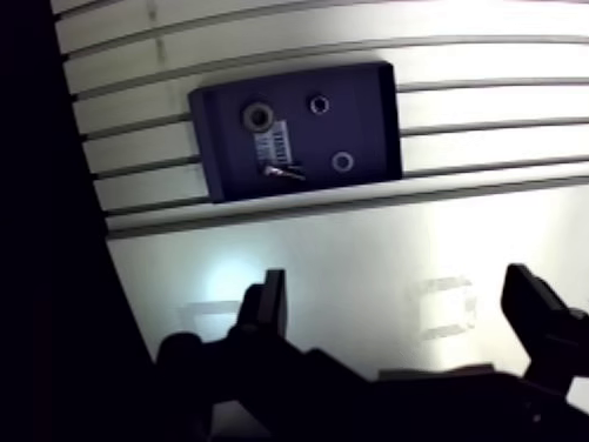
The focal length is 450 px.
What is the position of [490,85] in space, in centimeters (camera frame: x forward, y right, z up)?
(45.5, 21.8, 15.3)

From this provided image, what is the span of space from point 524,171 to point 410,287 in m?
0.204

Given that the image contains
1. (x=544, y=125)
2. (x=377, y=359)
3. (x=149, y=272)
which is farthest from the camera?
(x=377, y=359)

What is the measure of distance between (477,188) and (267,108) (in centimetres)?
26.1

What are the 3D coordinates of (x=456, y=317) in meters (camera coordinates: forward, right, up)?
(0.570, 0.217, -0.131)

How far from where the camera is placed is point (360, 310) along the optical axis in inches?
22.33

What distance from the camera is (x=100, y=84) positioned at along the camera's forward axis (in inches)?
18.25

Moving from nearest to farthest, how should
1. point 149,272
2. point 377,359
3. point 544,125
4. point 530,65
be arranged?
point 530,65 → point 544,125 → point 149,272 → point 377,359

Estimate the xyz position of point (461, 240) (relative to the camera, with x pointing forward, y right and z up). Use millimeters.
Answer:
(521, 202, -23)

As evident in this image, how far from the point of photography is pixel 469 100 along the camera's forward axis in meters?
0.460

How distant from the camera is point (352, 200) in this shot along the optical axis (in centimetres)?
51.4

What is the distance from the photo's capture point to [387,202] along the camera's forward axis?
509mm

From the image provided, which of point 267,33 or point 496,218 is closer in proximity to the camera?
point 267,33

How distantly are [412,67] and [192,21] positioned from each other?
0.239 metres

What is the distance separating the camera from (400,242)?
52.5 centimetres

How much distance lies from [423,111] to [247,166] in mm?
203

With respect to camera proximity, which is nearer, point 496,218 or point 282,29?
point 282,29

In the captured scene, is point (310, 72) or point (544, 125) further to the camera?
point (544, 125)

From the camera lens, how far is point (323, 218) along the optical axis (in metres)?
0.516

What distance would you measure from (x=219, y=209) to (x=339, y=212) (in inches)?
5.48

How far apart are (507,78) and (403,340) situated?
1.193ft

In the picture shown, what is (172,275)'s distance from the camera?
0.553m

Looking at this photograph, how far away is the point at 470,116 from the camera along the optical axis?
1.533 ft
